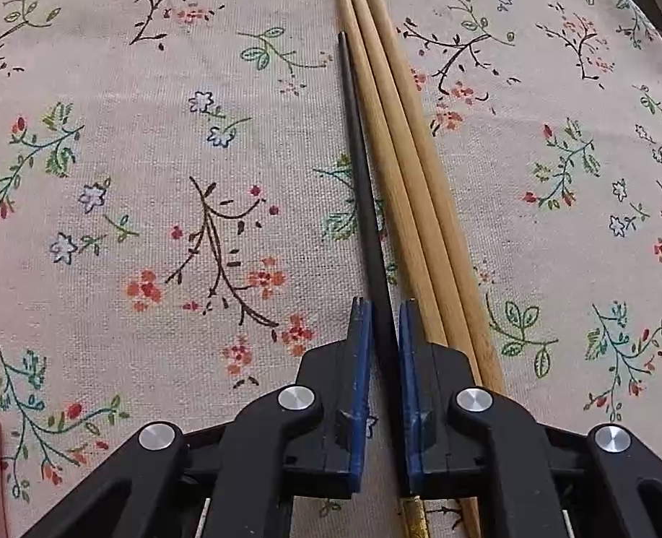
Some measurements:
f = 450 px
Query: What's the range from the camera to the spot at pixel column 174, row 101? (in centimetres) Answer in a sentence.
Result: In camera coordinates, the spot at pixel column 174, row 101 has a depth of 13.5 cm.
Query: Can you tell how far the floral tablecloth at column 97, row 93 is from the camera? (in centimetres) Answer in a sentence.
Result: The floral tablecloth at column 97, row 93 appears at a camera distance of 13.0 cm.
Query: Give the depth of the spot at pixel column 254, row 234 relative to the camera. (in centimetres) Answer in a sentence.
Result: From where the picture was taken, the spot at pixel column 254, row 234 is about 13.1 cm away.
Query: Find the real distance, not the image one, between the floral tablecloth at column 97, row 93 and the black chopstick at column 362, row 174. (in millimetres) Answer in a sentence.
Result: The direct distance between the floral tablecloth at column 97, row 93 and the black chopstick at column 362, row 174 works out to 97 mm.
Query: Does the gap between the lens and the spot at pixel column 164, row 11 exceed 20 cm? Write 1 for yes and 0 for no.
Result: 0
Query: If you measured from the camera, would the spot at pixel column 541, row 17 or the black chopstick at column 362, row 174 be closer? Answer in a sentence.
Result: In this photo, of the spot at pixel column 541, row 17 and the black chopstick at column 362, row 174, the one closer to the camera is the black chopstick at column 362, row 174.
